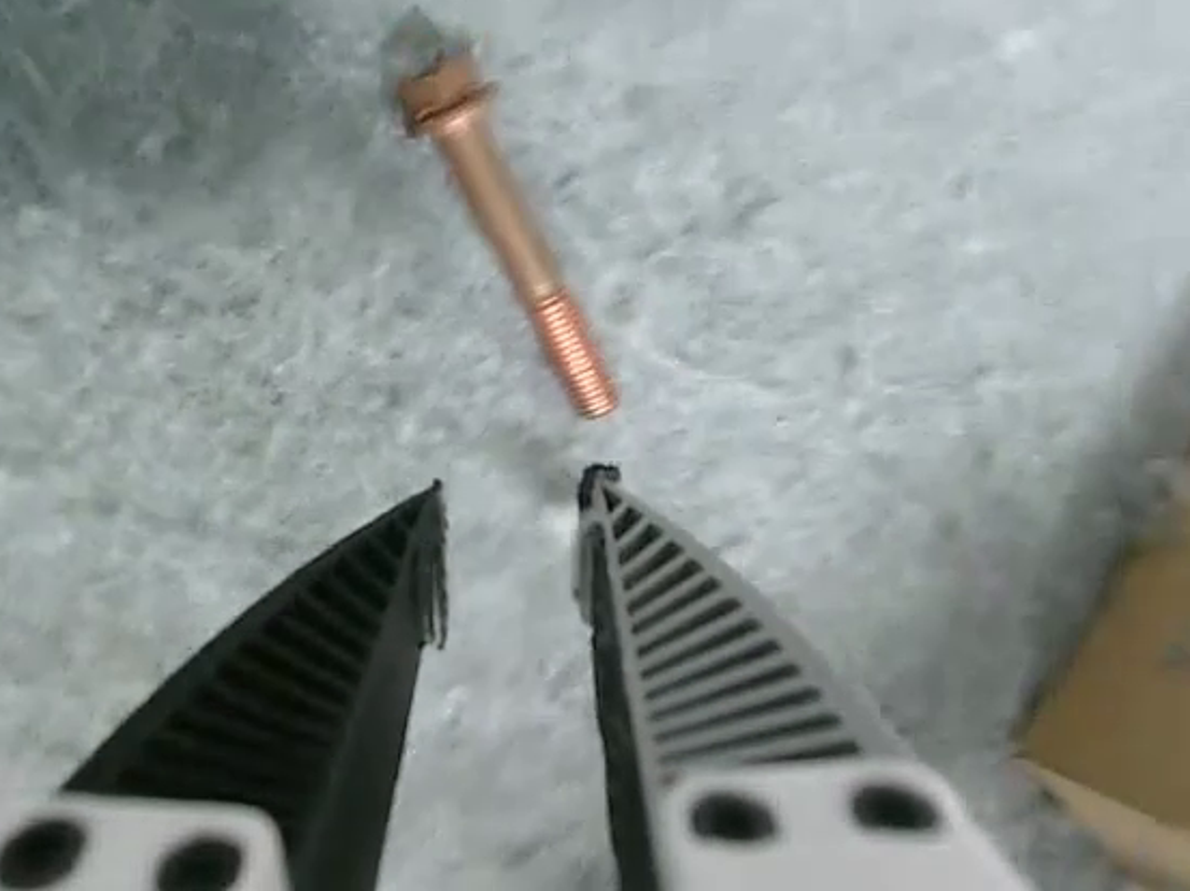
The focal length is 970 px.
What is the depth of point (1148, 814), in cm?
21.2
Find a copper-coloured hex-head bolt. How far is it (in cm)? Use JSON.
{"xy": [442, 93], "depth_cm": 17.7}
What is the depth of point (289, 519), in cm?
17.8
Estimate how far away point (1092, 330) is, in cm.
26.1
